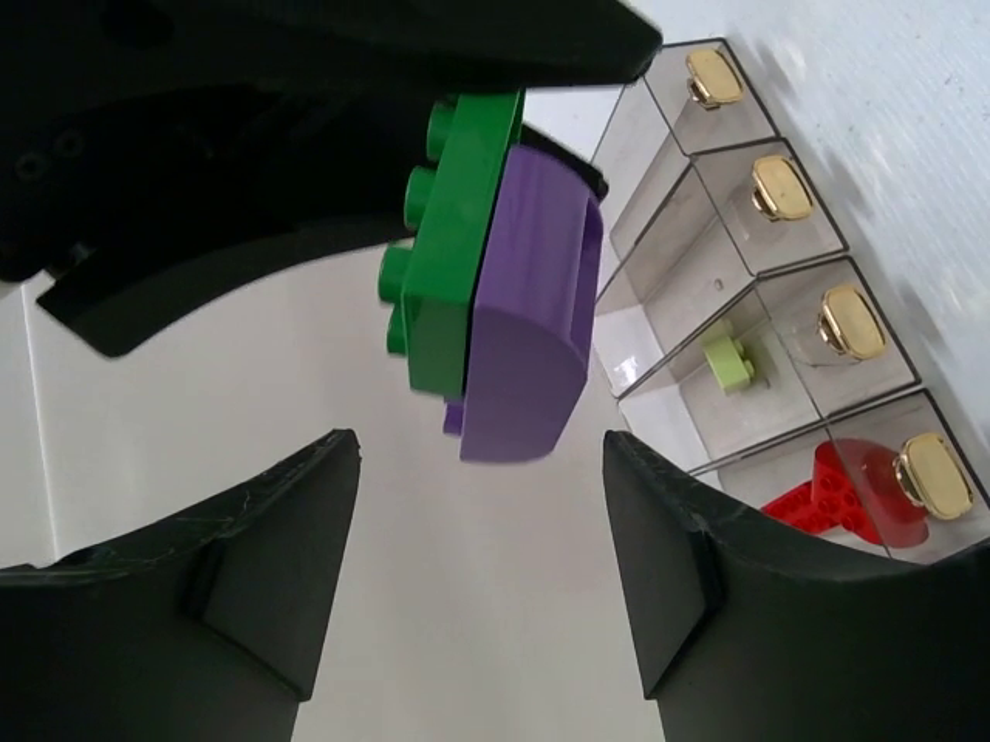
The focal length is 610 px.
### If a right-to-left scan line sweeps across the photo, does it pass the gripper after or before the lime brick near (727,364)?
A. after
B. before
A

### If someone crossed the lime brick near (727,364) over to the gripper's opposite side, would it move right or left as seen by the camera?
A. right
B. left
B

